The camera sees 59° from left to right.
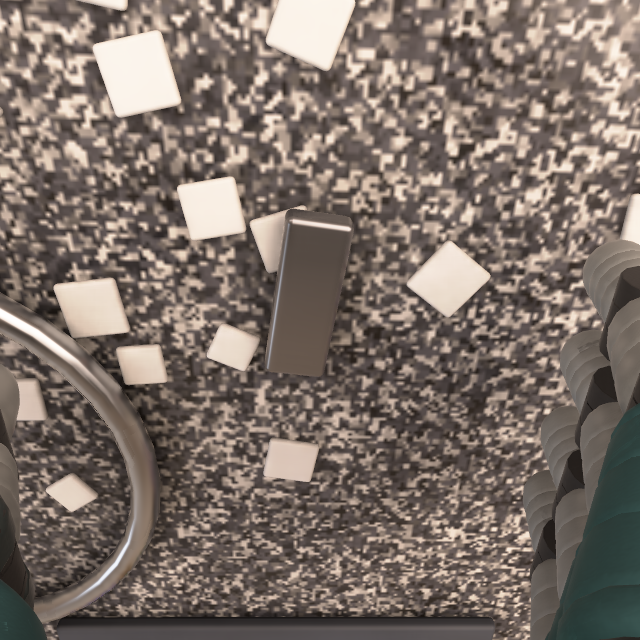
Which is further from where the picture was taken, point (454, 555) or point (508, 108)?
point (454, 555)

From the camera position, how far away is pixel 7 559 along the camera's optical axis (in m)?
0.091

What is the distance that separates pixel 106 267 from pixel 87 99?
45 mm

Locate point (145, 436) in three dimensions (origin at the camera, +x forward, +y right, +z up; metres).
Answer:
(0.182, -0.056, -0.037)

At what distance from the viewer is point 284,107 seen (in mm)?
141

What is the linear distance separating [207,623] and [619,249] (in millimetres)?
209

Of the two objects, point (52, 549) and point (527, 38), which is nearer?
point (527, 38)

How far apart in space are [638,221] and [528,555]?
137mm

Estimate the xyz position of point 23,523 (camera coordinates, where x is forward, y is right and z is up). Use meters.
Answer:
(0.207, -0.108, -0.074)

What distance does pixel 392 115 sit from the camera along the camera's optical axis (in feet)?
0.467

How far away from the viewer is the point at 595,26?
134 mm

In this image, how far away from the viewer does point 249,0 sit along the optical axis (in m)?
0.130

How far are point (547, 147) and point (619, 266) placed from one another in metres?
0.046

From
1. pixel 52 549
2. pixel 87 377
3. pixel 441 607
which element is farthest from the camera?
pixel 441 607

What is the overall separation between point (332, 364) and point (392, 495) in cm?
6.1

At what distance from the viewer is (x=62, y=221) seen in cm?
15.3

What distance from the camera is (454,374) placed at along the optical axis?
18.0cm

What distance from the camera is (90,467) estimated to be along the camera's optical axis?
0.641 ft

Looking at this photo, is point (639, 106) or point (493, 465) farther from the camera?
point (493, 465)

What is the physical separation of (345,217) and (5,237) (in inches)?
3.67

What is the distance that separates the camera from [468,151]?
147 millimetres

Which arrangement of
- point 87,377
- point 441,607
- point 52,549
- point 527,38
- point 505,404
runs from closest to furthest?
point 527,38 < point 87,377 < point 505,404 < point 52,549 < point 441,607

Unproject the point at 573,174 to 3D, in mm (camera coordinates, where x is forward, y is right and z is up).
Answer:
(150, 67, 39)
